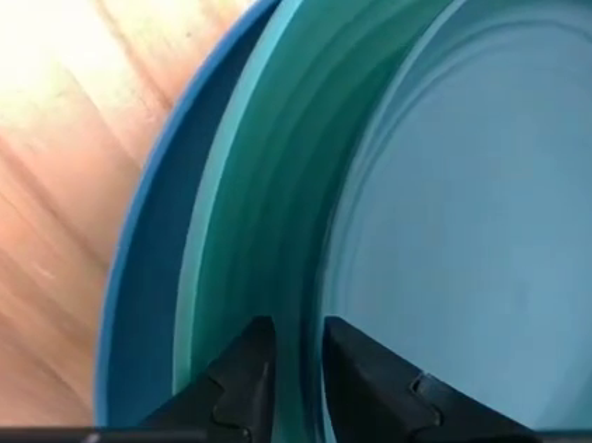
Q: As viewed from the wrist camera, by how much is the blue plate at (x=140, y=296) above or below the gripper's line? No need to be exact. Answer in a sentence.
A: To bring the jaws onto the blue plate at (x=140, y=296) vertically in the wrist view, the gripper should travel 1 cm up.
Q: As viewed from the wrist camera, by how much is the darker teal plate at (x=271, y=232) above or below the gripper's line? No need to be exact. Answer in a sentence.
A: To bring the jaws onto the darker teal plate at (x=271, y=232) vertically in the wrist view, the gripper should travel 2 cm up.
Q: How far should the hand move laterally to line up with the blue plate at (x=140, y=296)? No need to be exact. Answer in a sentence.
A: The TCP must translate sideways to align with the blue plate at (x=140, y=296), by 4 cm to the left.
